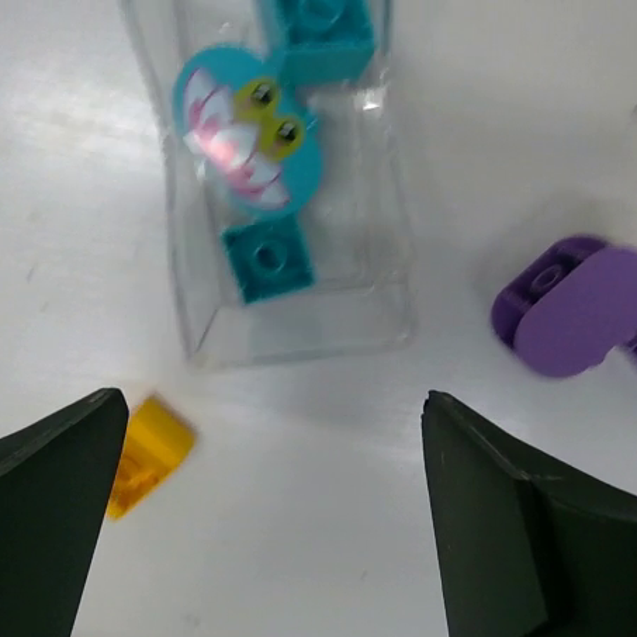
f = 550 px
Dragging a cursor across the photo from the left edge to the right edge, which would it pass first, the yellow plastic brick seen at column 161, row 439 or the pale teal oval lego seen at column 266, row 186?
1. the pale teal oval lego 2. the yellow plastic brick
Answer:
2
If this shot were printed on clear film and looked at from the back, would the yellow plastic brick seen at column 161, row 439 appear on the left or right of the pale teal oval lego seen at column 266, row 186?
1. right 2. left
Answer:
1
Reading the picture as a north-up map, is the pale teal oval lego seen at column 266, row 186 further north than the yellow plastic brick seen at column 161, row 439?
1. yes 2. no
Answer:
1
